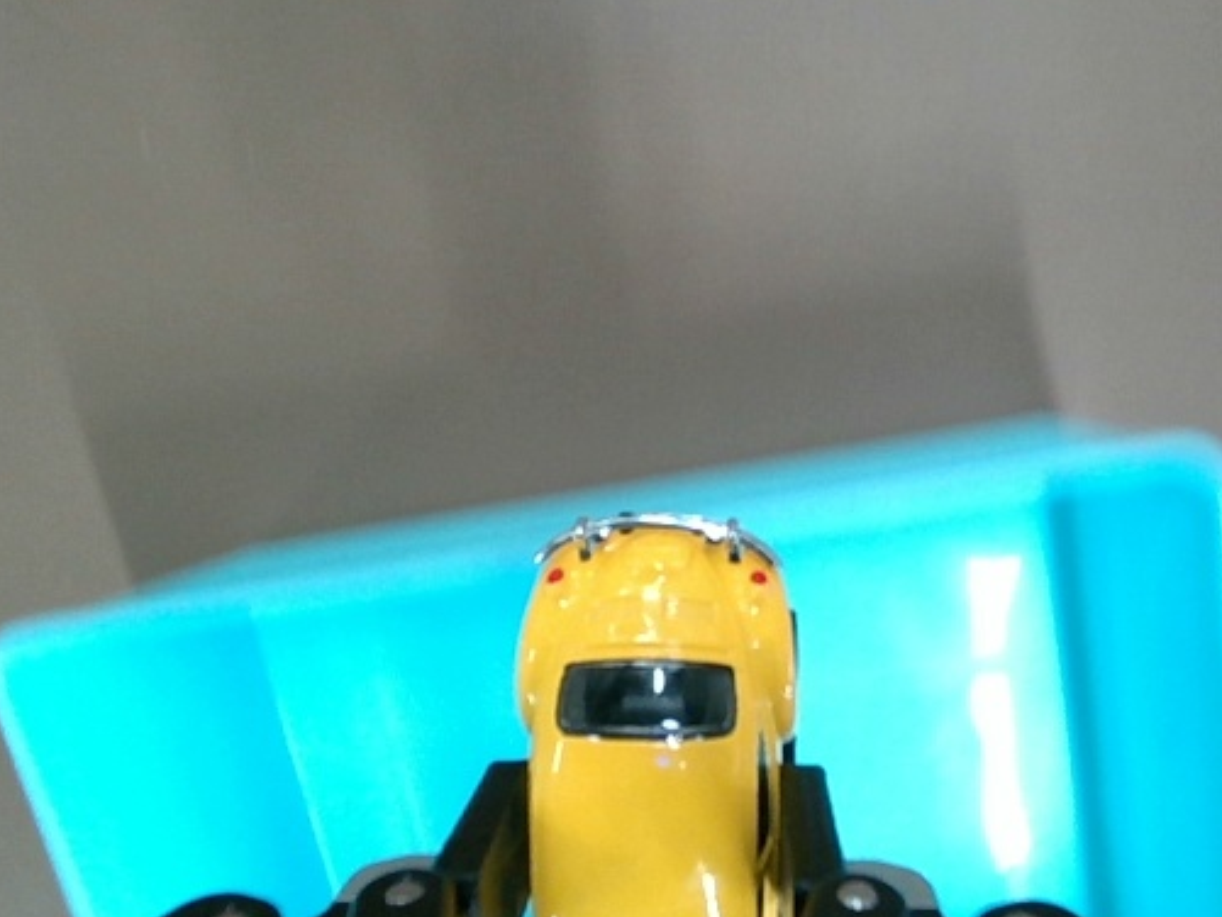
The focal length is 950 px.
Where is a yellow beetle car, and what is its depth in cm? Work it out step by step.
Pixel: (654, 657)
Opposite edges: (530, 786), (776, 786)
Apparent size = 776 - 530 = 246 px
Physical size ≈ 3.7 cm
Depth = focal length * physical size / apparent size = 950 * 3.7 / 246 = 14.3 cm
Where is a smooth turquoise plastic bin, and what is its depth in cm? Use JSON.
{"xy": [269, 723], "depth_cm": 34.2}
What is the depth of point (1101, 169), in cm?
29.8
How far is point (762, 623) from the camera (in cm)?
14.9
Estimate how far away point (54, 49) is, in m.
0.30
